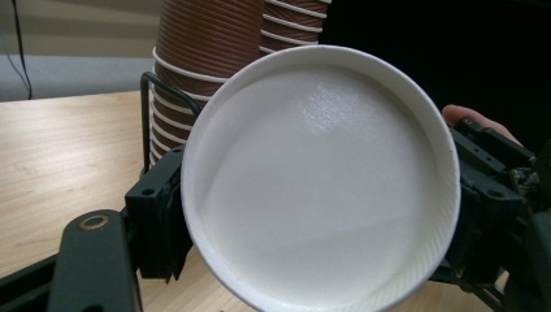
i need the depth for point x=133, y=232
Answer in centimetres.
7

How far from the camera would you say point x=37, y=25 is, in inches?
47

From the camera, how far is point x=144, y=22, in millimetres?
1517

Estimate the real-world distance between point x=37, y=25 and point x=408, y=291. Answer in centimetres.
165

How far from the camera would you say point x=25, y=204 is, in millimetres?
244

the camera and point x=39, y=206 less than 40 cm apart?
yes

